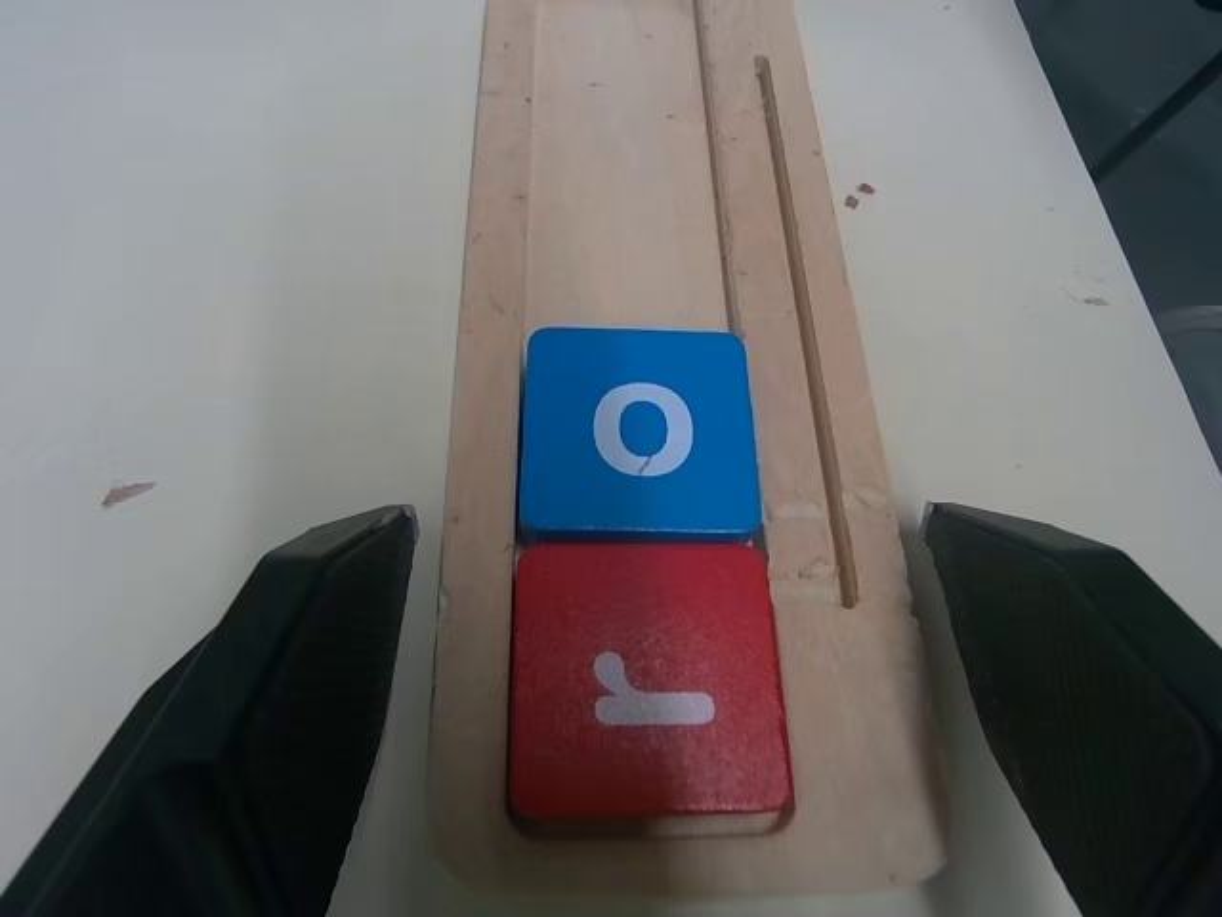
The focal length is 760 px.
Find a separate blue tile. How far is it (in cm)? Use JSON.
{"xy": [638, 430], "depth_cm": 10.1}
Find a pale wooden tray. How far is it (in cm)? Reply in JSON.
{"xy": [613, 218], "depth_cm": 12.7}
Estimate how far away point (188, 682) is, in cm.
6.2
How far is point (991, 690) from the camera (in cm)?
8.7
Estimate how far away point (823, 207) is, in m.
0.13
